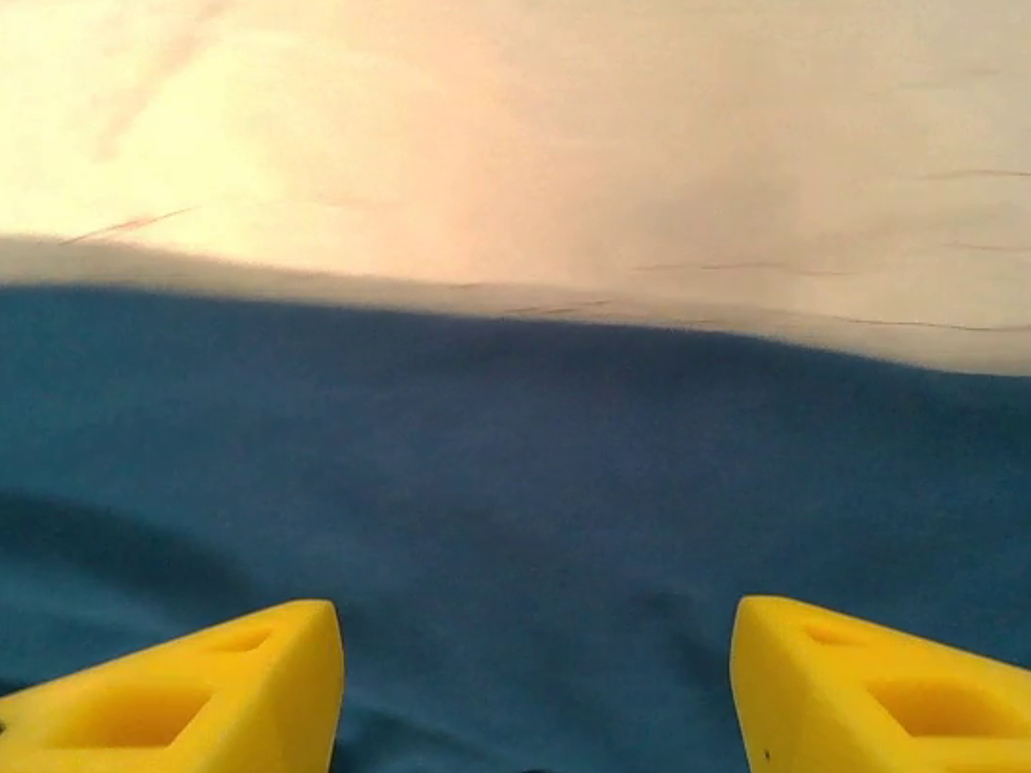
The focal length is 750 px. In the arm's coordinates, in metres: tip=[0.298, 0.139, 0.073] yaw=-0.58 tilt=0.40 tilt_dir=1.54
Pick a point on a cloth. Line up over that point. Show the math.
Cloth: pixel (531, 468)
Where the gripper would land: (595, 500)
Gap right in the image ≈ -0.012 m
Gap up in the image ≈ 0.006 m
Image right, in the arm's axes = (cos(yaw), sin(yaw)) = (cos(-0.58), sin(-0.58)) = (0.836, -0.548)
Image up, in the arm's axes = (-sin(yaw), cos(yaw)) = (0.548, 0.836)
Move = gap right * image right + gap up * image up = -0.012 * (0.836, -0.548) + 0.006 * (0.548, 0.836) = (-0.007, 0.012) m
Target = tip + move = (0.298, 0.139) + (-0.007, 0.012) = (0.291, 0.151) m
Distance to move = sqrt((-0.007)^2 + 0.012^2) = 0.014 m
Lined up before moving (within 0.02 m)? 0.014 < 0.02, so yes
